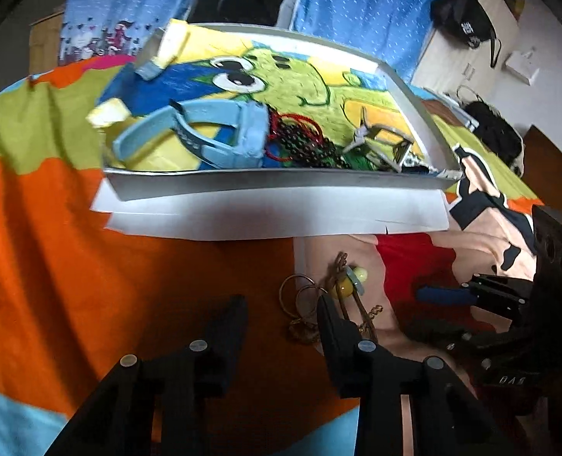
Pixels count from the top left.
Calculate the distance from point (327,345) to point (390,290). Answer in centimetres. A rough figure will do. 12
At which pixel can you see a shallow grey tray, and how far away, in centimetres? (279,179), 16 centimeters
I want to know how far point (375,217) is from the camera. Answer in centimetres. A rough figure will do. 20
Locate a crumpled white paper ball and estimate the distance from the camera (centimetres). no crumpled white paper ball in view
